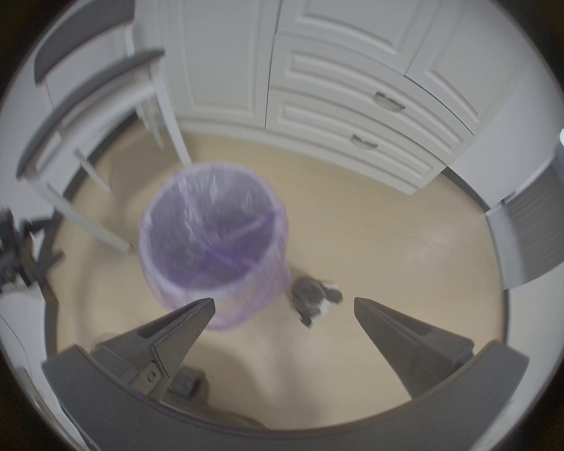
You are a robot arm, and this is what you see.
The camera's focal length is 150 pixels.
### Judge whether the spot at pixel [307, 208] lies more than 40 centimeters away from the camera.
Yes

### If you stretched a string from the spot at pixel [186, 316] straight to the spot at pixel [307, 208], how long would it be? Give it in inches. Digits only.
19.8

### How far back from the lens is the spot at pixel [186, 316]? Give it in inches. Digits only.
2.3

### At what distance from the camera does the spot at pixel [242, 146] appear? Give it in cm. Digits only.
63.4

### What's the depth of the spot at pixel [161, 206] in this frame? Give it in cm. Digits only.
22.0

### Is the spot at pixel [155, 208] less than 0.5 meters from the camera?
Yes

